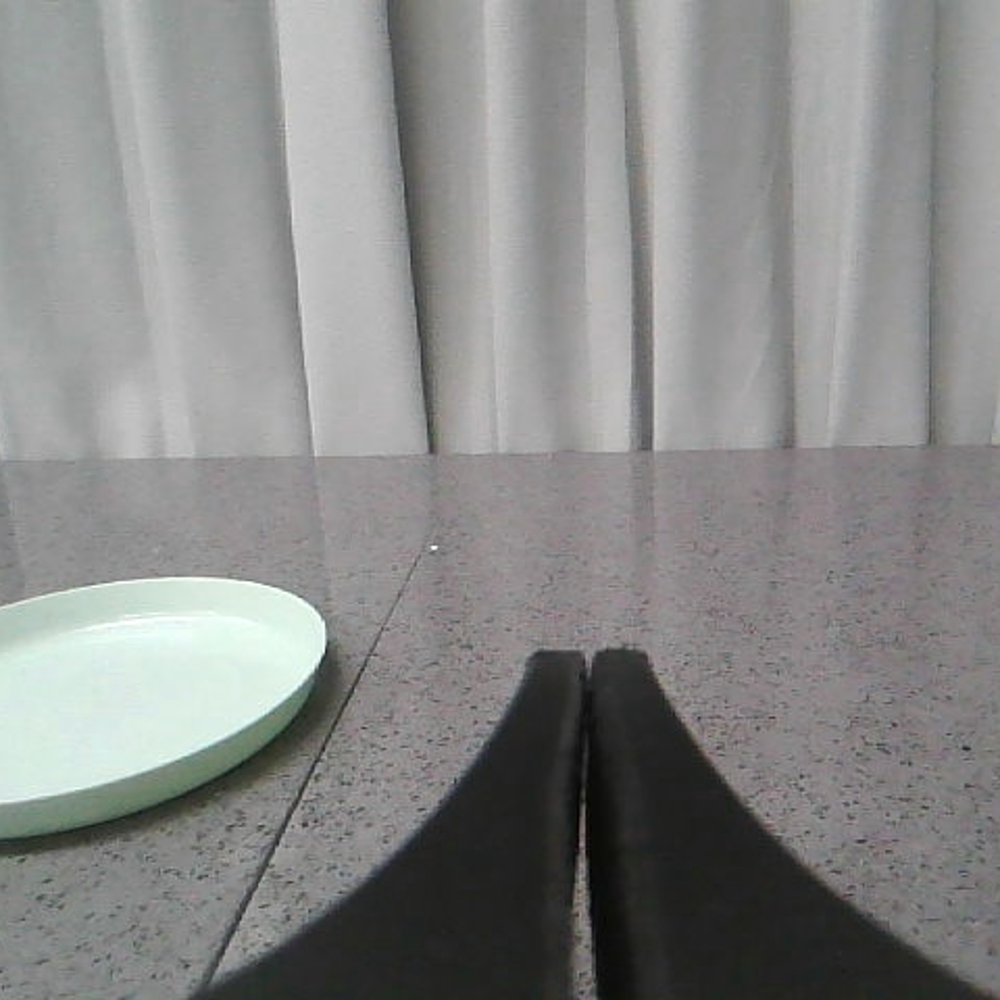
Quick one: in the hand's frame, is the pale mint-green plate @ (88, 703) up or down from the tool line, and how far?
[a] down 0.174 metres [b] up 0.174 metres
a
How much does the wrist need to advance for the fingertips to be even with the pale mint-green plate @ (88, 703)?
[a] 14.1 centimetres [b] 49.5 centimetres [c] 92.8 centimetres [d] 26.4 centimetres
d
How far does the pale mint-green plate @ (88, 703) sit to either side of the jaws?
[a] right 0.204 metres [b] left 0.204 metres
b
